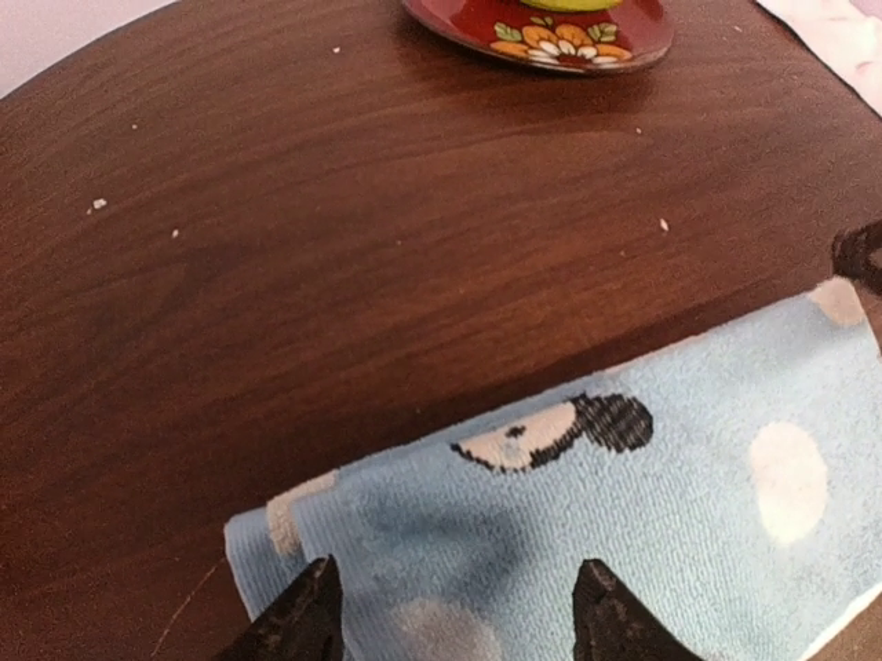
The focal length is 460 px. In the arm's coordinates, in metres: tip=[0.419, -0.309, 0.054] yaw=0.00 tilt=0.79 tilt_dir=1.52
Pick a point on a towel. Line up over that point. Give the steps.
Towel: at (711, 464)
Going straight down, the gripper lands at: (454, 575)
Error right in the image ≈ 0.077 m
Error up in the image ≈ 0.025 m
Image right, in the arm's axes = (cos(yaw), sin(yaw)) = (cos(0.00), sin(0.00)) = (1.000, 0.000)
Image up, in the arm's axes = (-sin(yaw), cos(yaw)) = (0.000, 1.000)
Move = error right × image right + error up × image up = 0.077 × (1.000, 0.000) + 0.025 × (0.000, 1.000) = (0.077, 0.025) m
New position = tip + move = (0.419, -0.309) + (0.077, 0.025) = (0.496, -0.284) m
Length of the move = √(0.077² + 0.025²) = 0.081 m
Lined up before the move (within 0.02 m)? 0.081 ≥ 0.02, so no
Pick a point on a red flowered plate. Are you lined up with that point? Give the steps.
Red flowered plate: at (561, 35)
Going straight down, the gripper lands at: (454, 575)
Error right in the image ≈ 0.056 m
Error up in the image ≈ 0.237 m
Image right, in the arm's axes = (cos(yaw), sin(yaw)) = (cos(0.00), sin(0.00)) = (1.000, 0.000)
Image up, in the arm's axes = (-sin(yaw), cos(yaw)) = (0.000, 1.000)
Move = error right × image right + error up × image up = 0.056 × (1.000, 0.000) + 0.237 × (0.000, 1.000) = (0.056, 0.237) m
New position = tip + move = (0.419, -0.309) + (0.056, 0.237) = (0.475, -0.072) m
Length of the move = √(0.056² + 0.237²) = 0.244 m
Lined up (within 0.02 m)? 0.244 ≥ 0.02, so no
